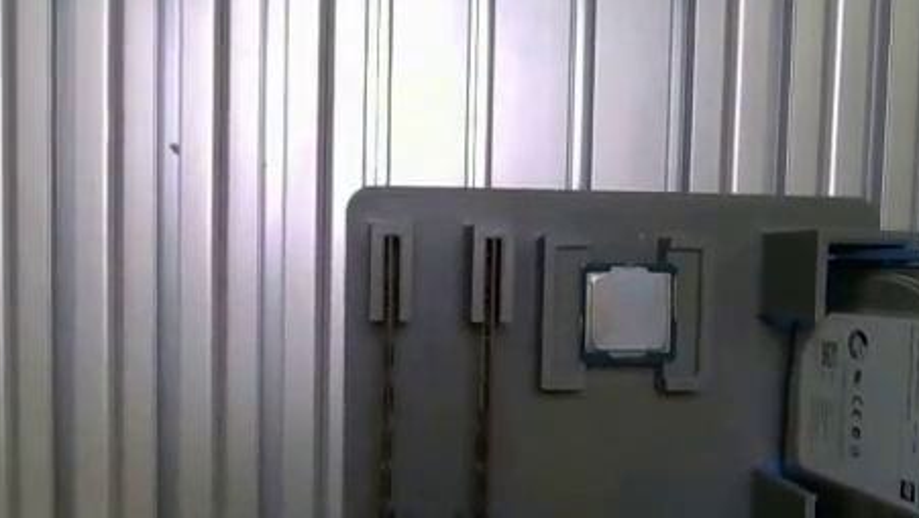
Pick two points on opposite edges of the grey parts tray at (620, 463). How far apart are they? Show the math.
Actual span ≈ 16.8 cm
Opposite edges: (347, 406), (779, 416)
Span in the image = √((779 - 347)² + (416 - 406)²) = 432 px
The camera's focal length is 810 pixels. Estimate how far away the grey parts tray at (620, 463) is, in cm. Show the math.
Distance = focal length · actual span / span in the image = 810 · 16.8 / 432 = 31.5 cm
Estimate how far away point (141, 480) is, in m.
0.312
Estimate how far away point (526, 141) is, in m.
0.309
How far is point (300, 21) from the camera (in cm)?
30.4
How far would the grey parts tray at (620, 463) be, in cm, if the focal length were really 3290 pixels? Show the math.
Distance = focal length · actual span / span in the image = 3290 · 16.8 / 432 = 127.9 cm
